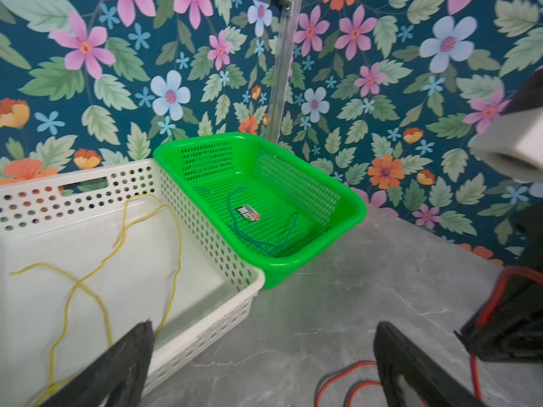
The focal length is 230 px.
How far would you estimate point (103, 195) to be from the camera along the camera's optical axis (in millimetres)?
401

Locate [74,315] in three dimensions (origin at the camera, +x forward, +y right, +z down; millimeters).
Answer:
(270, -239, 127)

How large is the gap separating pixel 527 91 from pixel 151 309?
0.379 metres

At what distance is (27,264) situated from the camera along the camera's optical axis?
0.310m

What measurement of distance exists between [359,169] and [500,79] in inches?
12.40

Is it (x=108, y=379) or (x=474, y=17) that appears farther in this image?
(x=474, y=17)

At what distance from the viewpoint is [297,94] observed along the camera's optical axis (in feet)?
2.315

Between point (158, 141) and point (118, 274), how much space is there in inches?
10.49

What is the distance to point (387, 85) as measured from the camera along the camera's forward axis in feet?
1.831

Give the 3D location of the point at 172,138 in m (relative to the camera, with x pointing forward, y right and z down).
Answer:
(0.502, -0.220, -0.134)

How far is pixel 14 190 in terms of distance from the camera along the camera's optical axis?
31.9 centimetres

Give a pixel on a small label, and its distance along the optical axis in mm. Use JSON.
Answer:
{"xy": [248, 213], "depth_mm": 484}

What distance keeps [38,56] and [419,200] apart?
0.778 meters

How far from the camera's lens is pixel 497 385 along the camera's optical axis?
0.973 ft

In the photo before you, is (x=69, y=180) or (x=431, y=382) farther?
(x=69, y=180)

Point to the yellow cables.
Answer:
(180,246)

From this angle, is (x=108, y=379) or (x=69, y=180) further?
(x=69, y=180)

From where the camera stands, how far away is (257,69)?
611 millimetres

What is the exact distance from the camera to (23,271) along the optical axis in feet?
0.990
